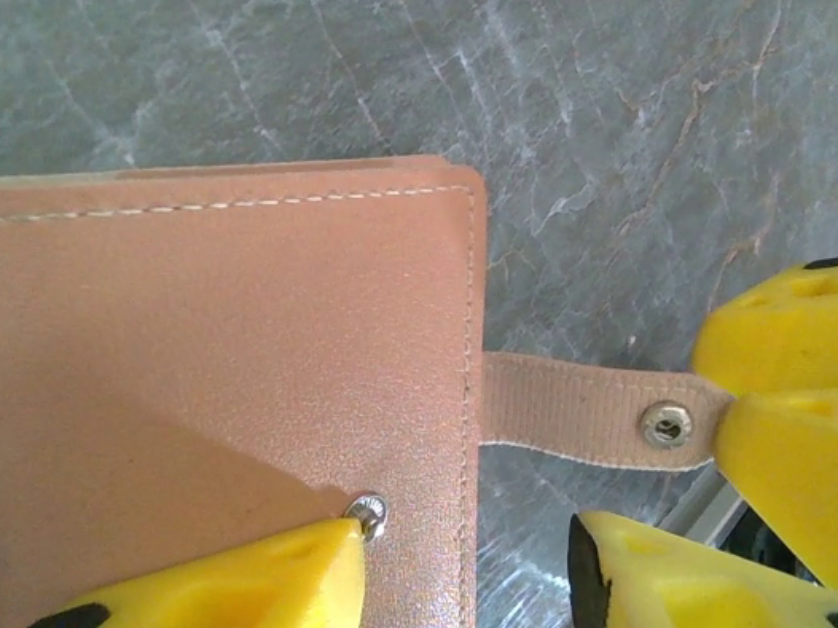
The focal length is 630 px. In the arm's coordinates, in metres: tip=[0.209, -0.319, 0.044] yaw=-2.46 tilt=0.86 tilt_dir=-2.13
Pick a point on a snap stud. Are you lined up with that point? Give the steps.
Snap stud: pixel (368, 515)
Going straight down, the gripper lands at: (432, 531)
Gap right in the image ≈ -0.009 m
Gap up in the image ≈ 0.006 m
Image right, in the arm's axes = (cos(yaw), sin(yaw)) = (cos(-2.46), sin(-2.46)) = (-0.777, -0.630)
Image up, in the arm's axes = (-sin(yaw), cos(yaw)) = (0.630, -0.777)
Move = gap right * image right + gap up * image up = -0.009 * (-0.777, -0.630) + 0.006 * (0.630, -0.777) = (0.011, 0.001) m
Goal = tip + move = (0.209, -0.319) + (0.011, 0.001) = (0.220, -0.318) m
Length of the move = sqrt(0.011^2 + 0.001^2) = 0.011 m
Lined up (within 0.02 m)? 0.011 < 0.02, so yes
